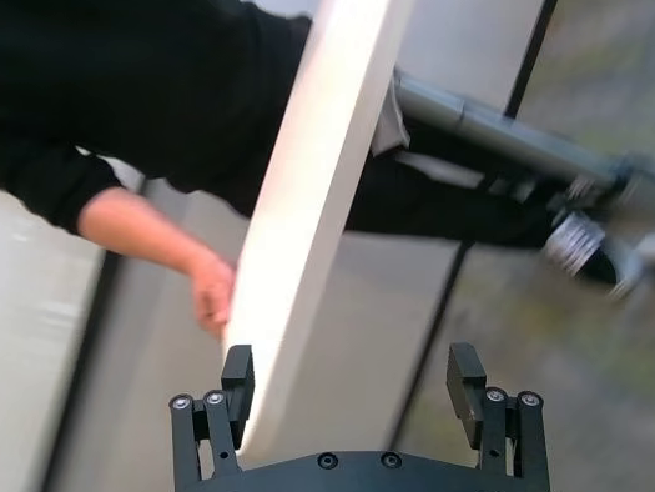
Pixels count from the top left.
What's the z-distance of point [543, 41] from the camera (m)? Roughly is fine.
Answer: The depth is 1.53 m.
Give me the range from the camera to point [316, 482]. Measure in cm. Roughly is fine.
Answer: I'd estimate 11 cm.
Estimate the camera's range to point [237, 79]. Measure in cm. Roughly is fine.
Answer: Somewhere near 75 cm.
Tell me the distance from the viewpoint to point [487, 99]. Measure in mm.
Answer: Looks like 1517 mm.
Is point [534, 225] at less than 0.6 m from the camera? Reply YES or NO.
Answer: NO
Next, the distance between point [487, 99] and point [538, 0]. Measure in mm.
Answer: It comes to 347 mm.
